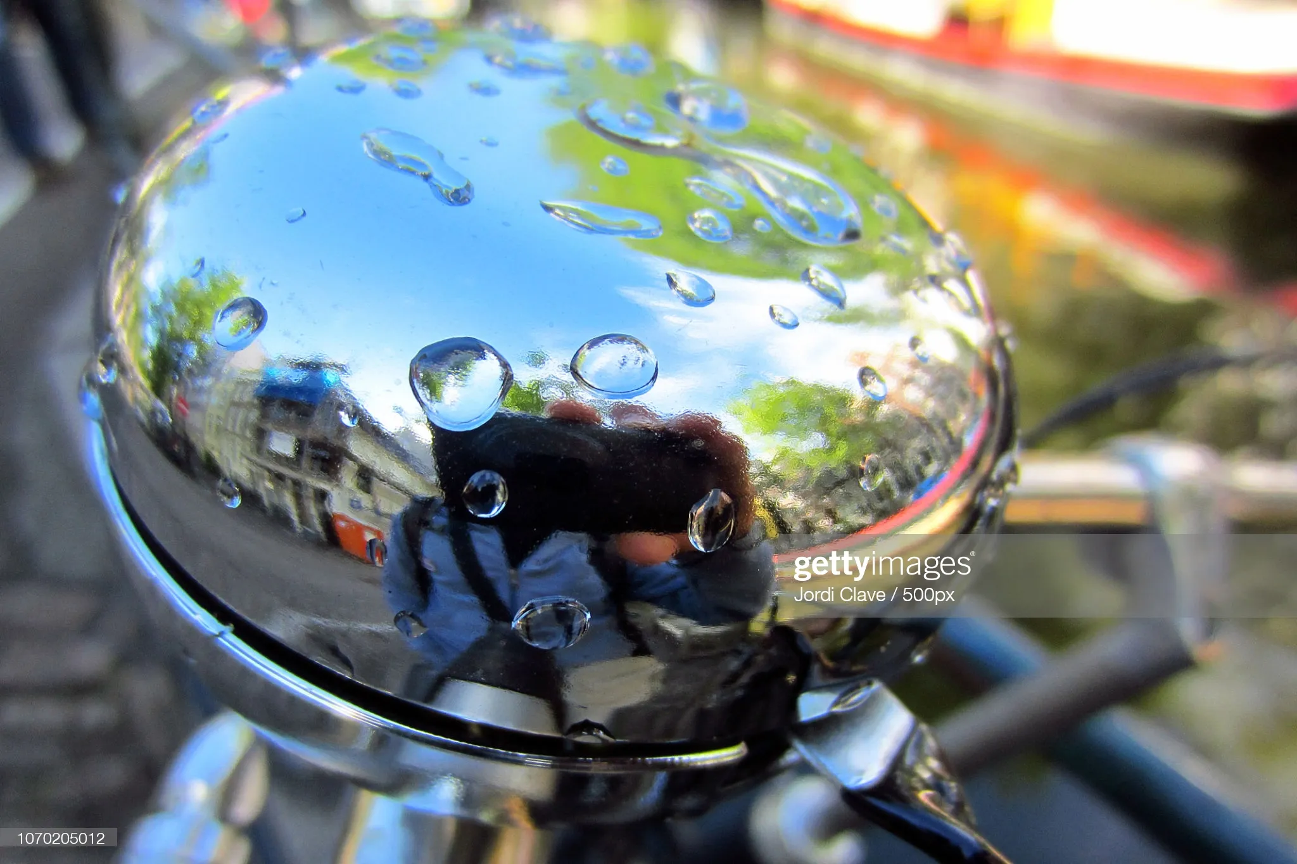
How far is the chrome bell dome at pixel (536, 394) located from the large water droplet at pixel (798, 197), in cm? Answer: 2.6 centimeters
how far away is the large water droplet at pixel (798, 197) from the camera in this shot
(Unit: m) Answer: 0.081 meters
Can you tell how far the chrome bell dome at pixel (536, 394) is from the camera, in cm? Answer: 6.8 centimeters
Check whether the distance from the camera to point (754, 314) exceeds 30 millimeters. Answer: yes
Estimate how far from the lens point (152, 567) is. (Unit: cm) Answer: 7.9 centimeters
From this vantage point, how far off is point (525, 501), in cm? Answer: 6.6 centimeters
